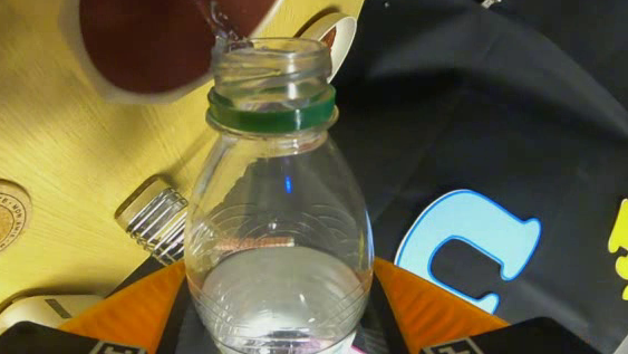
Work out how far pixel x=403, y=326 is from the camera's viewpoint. ~0.098 m
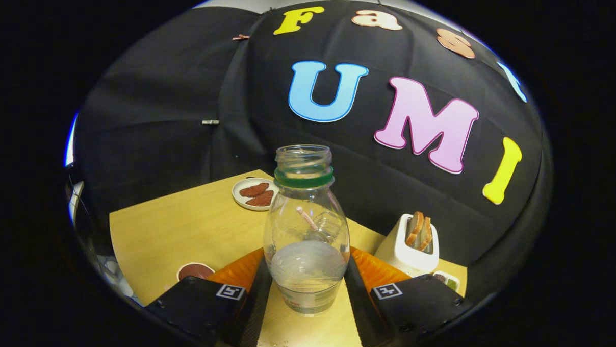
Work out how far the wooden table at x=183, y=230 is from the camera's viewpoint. ~0.356 m
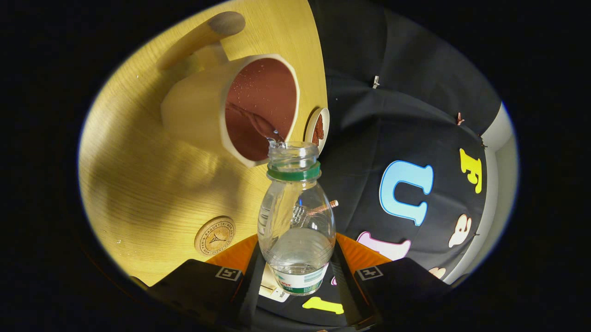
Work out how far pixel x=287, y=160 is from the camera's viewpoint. ~0.085 m
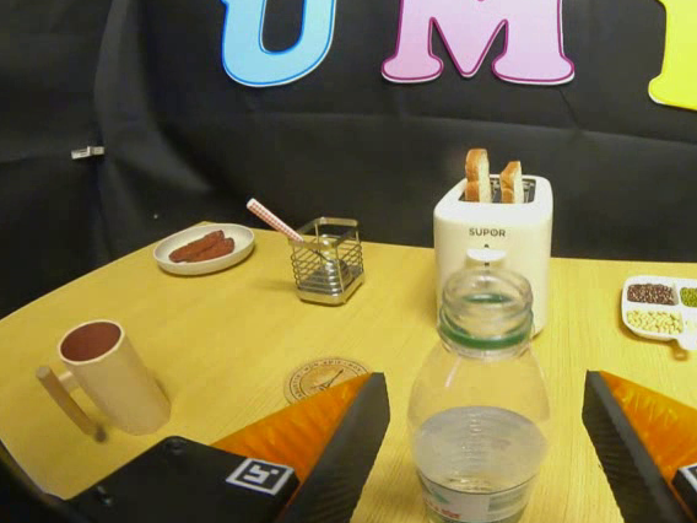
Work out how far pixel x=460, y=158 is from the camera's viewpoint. ~0.698 m
